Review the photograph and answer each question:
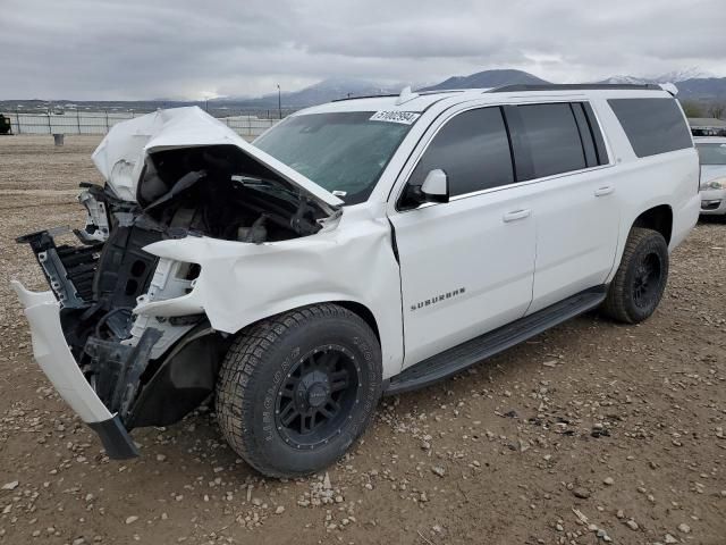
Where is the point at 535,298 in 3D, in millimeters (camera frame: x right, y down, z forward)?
(1165, 172, 4020)

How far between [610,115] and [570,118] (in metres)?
0.52

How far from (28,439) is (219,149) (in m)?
2.05

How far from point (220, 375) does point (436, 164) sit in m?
1.65

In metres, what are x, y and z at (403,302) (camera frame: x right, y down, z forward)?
(0.22, 0.16, 3.19)

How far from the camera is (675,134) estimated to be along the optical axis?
16.9 ft

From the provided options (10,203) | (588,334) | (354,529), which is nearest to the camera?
(354,529)

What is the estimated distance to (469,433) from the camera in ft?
11.4

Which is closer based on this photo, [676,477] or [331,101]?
[676,477]

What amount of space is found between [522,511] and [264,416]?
130 cm

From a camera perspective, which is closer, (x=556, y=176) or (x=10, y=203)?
(x=556, y=176)

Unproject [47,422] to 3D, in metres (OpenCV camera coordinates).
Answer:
(-1.91, 0.91, 3.61)

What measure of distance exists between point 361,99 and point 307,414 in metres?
2.28

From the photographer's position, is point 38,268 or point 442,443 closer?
point 442,443

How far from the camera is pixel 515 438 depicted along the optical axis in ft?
11.2

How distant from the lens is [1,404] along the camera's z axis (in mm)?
3824

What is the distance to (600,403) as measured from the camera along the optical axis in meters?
3.81

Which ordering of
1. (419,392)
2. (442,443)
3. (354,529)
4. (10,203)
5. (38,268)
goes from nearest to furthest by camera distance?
1. (354,529)
2. (442,443)
3. (419,392)
4. (38,268)
5. (10,203)

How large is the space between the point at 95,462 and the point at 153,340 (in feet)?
3.51

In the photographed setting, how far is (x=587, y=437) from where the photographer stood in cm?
342

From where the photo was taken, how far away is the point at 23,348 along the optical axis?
4.65 meters

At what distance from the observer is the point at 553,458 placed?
323cm

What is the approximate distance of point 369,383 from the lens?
3129mm
